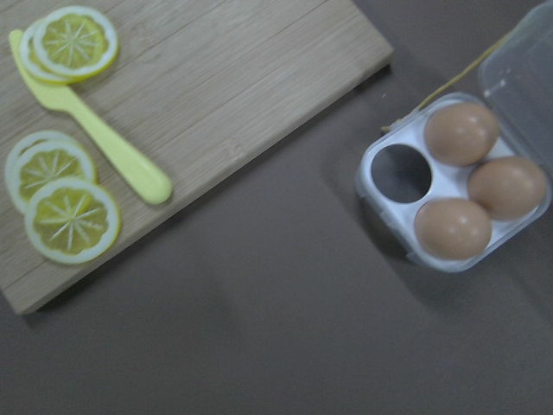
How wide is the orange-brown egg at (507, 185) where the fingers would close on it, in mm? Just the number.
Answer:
40
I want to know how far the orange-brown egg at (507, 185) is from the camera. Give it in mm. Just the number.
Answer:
245
